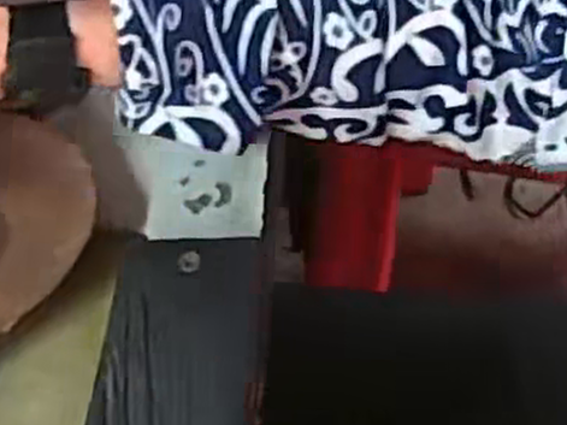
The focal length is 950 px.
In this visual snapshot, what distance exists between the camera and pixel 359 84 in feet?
1.059

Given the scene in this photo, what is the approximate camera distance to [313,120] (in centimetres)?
35.0

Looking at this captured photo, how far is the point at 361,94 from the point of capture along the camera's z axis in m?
0.327

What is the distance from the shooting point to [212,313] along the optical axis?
0.309 meters

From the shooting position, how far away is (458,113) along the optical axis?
33.7 centimetres

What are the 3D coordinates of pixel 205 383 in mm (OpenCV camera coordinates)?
(-24, 52, 293)

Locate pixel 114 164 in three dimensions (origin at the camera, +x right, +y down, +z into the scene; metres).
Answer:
(-0.065, -0.019, 0.362)

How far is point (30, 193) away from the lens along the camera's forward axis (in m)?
0.344

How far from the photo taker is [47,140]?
354 mm

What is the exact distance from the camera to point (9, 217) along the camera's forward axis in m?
0.339

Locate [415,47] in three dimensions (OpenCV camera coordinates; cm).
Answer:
(4.3, -5.4, 31.3)

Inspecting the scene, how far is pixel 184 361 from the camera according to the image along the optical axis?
29.7cm
